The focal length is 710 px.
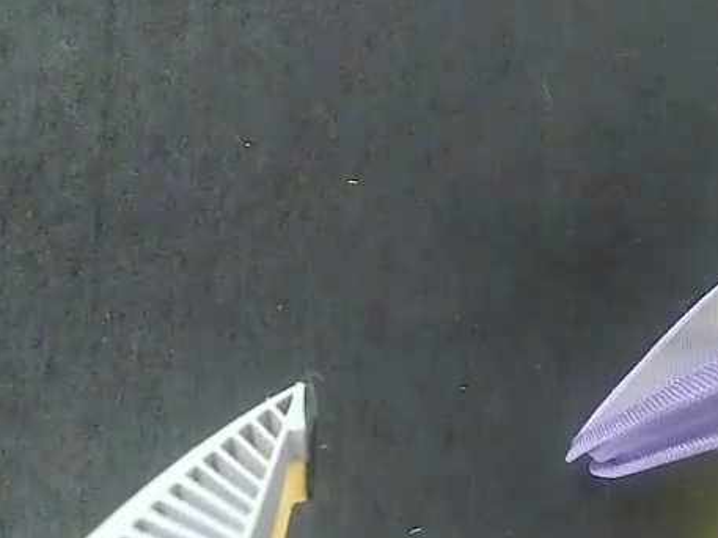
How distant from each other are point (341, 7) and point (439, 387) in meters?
0.17

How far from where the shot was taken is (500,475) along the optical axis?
0.28 m

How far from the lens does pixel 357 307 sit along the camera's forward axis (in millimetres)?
294

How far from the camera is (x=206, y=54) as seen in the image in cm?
30.9

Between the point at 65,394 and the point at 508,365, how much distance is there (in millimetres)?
178

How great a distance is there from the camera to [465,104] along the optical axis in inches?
12.08

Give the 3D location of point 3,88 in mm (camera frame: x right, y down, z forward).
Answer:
(-146, -74, 305)

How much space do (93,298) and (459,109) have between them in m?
0.17

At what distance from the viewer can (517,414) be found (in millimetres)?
289

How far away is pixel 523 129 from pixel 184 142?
0.14 m

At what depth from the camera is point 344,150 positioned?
11.96 inches

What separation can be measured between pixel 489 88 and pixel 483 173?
3.8 cm

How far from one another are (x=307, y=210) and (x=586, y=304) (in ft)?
0.41

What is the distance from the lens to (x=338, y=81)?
0.31m

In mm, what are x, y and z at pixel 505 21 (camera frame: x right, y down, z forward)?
(64, -108, 313)

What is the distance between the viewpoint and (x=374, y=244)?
0.978ft

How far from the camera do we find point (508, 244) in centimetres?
29.9

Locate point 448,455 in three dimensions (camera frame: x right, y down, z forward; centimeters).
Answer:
(3.6, 7.6, 28.6)
